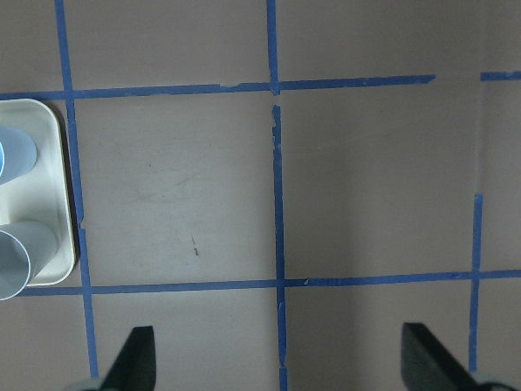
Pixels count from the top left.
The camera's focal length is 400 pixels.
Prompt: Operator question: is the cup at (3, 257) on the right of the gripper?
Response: No

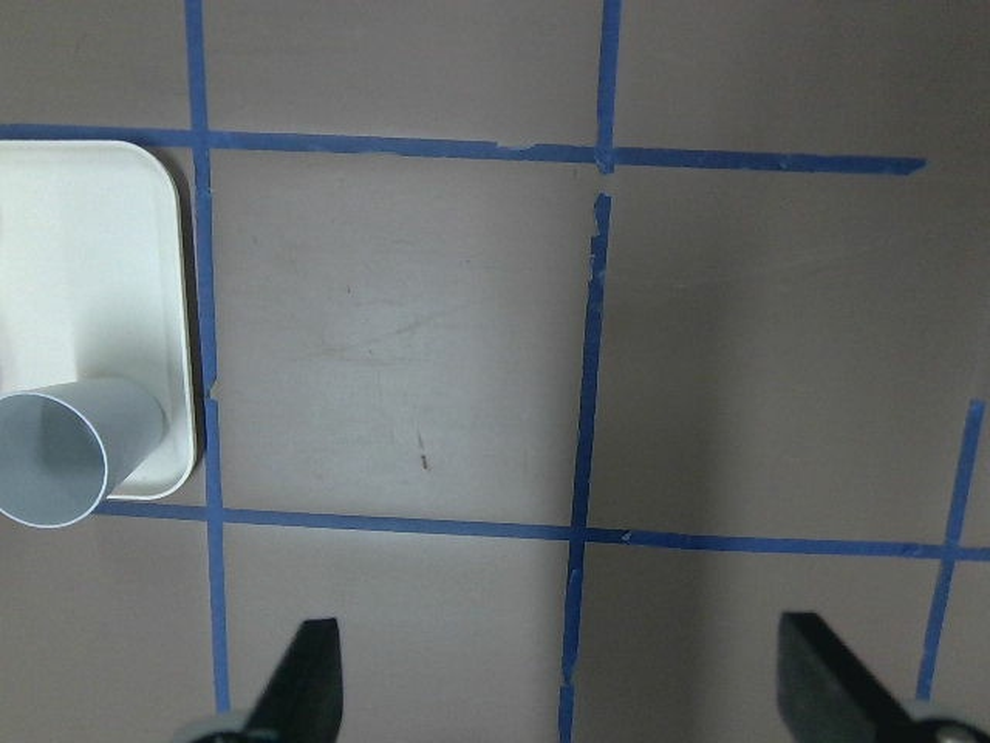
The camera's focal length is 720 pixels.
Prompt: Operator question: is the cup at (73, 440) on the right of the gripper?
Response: No

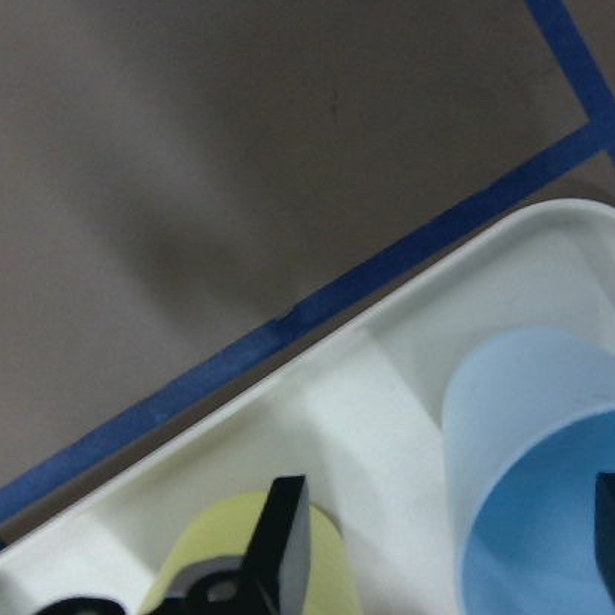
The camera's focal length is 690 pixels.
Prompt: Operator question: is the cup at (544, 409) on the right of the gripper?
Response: Yes

